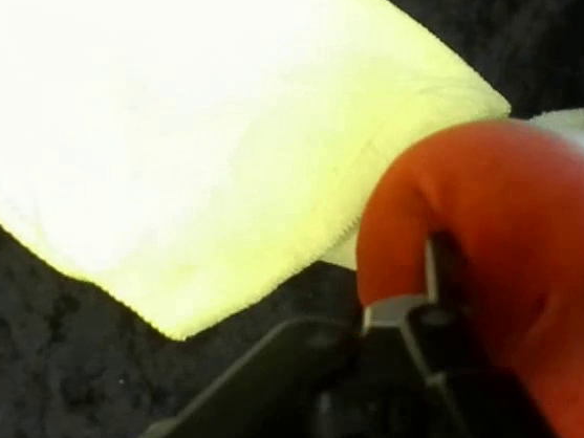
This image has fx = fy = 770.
Of point x=482, y=210 and point x=570, y=21, which one is farther from the camera? -> point x=570, y=21
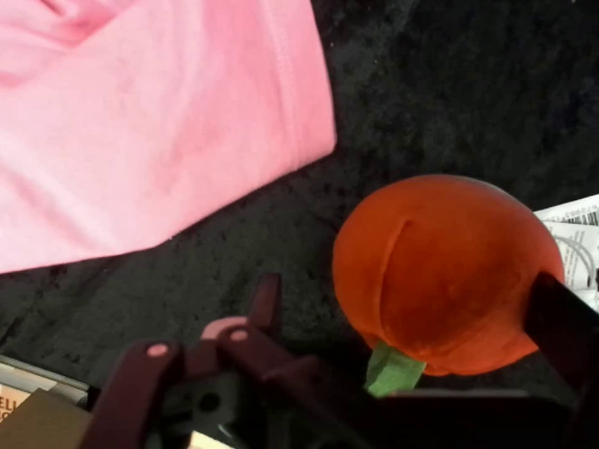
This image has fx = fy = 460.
Of point x=404, y=170 and point x=52, y=366, which one is farther from the camera? -> point x=52, y=366
